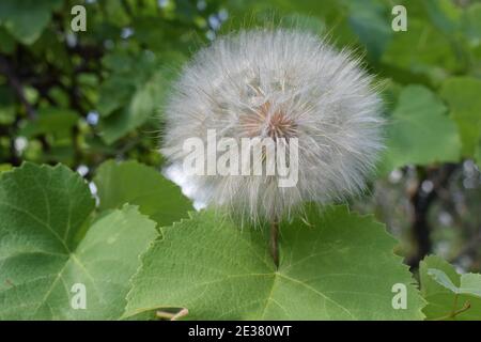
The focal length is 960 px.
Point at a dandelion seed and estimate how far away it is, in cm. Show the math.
Position in the image: (277, 111)
Edges: (168, 103), (379, 135)
Span in pixels = √((379 - 168)² + (135 - 103)²) = 213 px
Real span ≈ 8.1 cm
Distance = focal length × real span / span in pixels = 960 × 8.1 / 213 = 36.5 cm
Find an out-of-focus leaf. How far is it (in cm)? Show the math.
Position in the image: (420, 130)
Edges: (418, 164), (422, 87)
Span in pixels = √((422 - 418)² + (164 - 87)²) = 77 px
Real span ≈ 4.6 cm
Distance = focal length × real span / span in pixels = 960 × 4.6 / 77 = 57.4 cm
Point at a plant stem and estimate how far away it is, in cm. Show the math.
Position in the image: (275, 242)
Edges: (274, 219), (276, 266)
Span in pixels = √((276 - 274)² + (266 - 219)²) = 47 px
Real span ≈ 1.8 cm
Distance = focal length × real span / span in pixels = 960 × 1.8 / 47 = 36.8 cm
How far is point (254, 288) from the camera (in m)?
0.363
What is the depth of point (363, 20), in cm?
61.8
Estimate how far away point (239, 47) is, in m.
0.384
